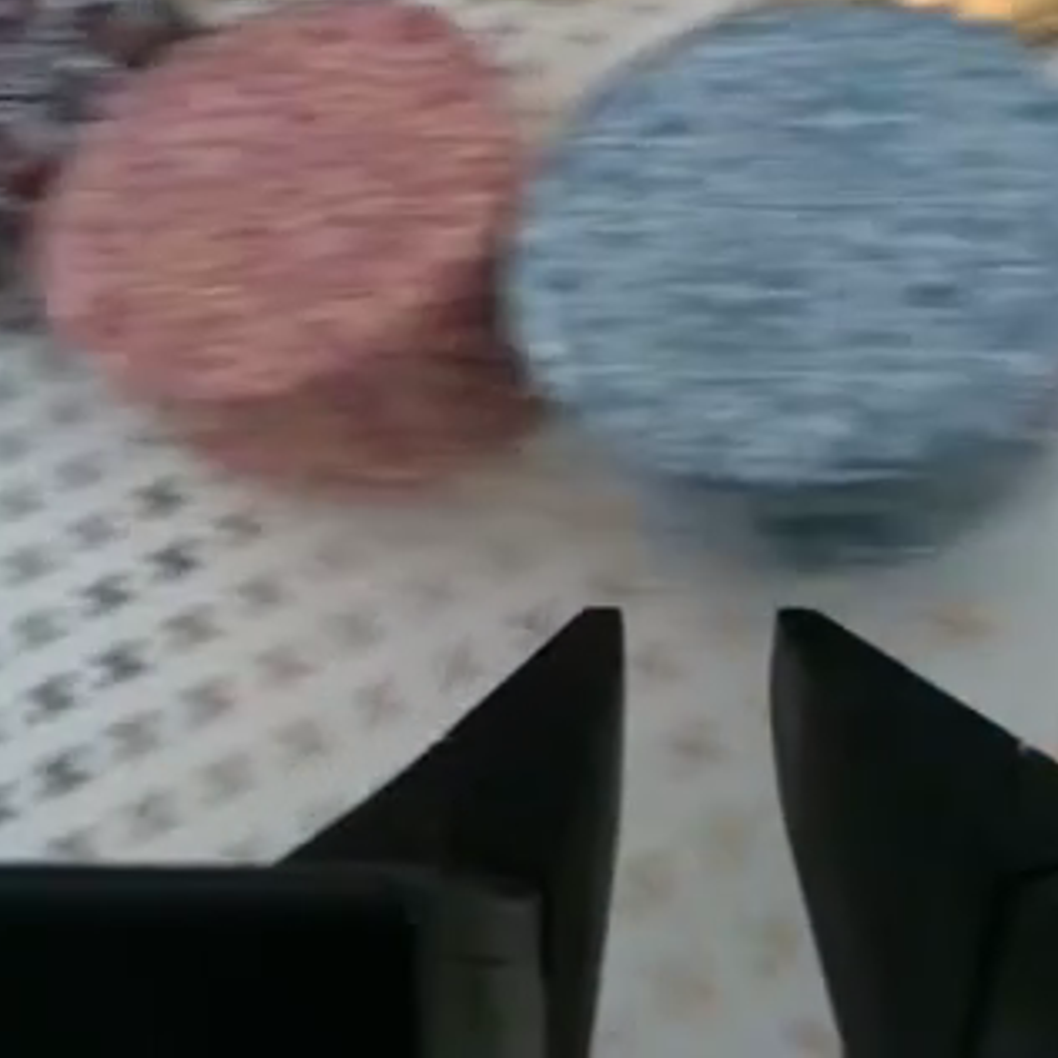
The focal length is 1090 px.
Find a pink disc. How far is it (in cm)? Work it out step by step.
Location: (272, 222)
Opposite edges: (266, 14), (294, 479)
Apparent size = √((294 − 266)² + (479 − 14)²) = 466 px
Physical size ≈ 5.8 cm
Depth = focal length × physical size ÷ apparent size = 1090 × 5.8 ÷ 466 = 13.6 cm
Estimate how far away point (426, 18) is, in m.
0.131
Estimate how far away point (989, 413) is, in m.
0.099
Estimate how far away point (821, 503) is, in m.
0.104
